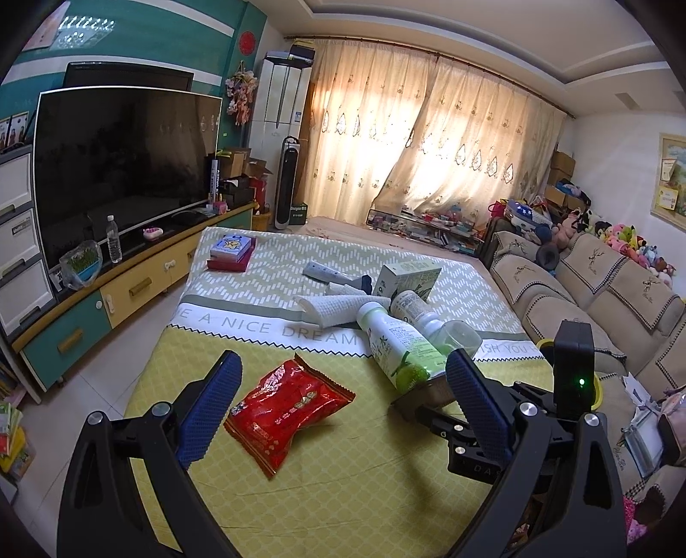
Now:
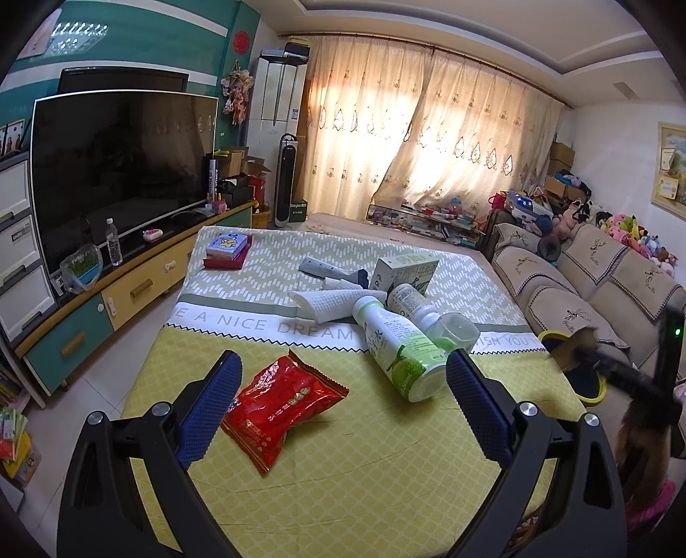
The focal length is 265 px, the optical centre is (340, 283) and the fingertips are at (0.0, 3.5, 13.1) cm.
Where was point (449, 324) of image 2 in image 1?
[452, 331]
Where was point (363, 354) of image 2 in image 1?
[367, 359]
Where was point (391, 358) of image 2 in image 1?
[395, 364]
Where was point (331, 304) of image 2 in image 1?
[337, 309]
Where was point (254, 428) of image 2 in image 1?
[260, 431]
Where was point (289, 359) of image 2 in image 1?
[295, 363]
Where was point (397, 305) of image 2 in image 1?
[401, 312]
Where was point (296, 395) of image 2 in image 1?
[303, 399]
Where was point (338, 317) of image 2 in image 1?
[342, 322]
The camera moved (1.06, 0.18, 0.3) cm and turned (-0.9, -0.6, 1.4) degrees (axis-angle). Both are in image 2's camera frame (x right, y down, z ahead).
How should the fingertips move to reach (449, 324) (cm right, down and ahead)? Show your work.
In image 1: (452, 331)
Lens distortion: small
Without the rotation = (452, 331) rotated by (0.9, 0.6, -1.4) degrees = (456, 324)
Shift in x = 456 - 449 = 7 px, too small to triangulate
Estimated depth ~ 26.5 cm
Right of the camera ~ 11.6 cm
Down from the camera ~ 4.5 cm
Offset = (right, down, depth) - fingertips = (11.6, 4.5, 26.5) - (0.0, 3.5, 13.1) = (11.6, 1.0, 13.4) cm
Between the fingers? no
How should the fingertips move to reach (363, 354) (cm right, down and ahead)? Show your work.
In image 1: (367, 359)
Lens distortion: small
Without the rotation = (367, 359) rotated by (0.9, 0.6, -1.4) degrees = (371, 354)
Shift in x = 371 - 363 = 8 px, too small to triangulate
Estimated depth ~ 30.3 cm
Right of the camera ~ 2.7 cm
Down from the camera ~ 8.4 cm
Offset = (right, down, depth) - fingertips = (2.7, 8.4, 30.3) - (0.0, 3.5, 13.1) = (2.7, 4.9, 17.2) cm
Between the fingers? no
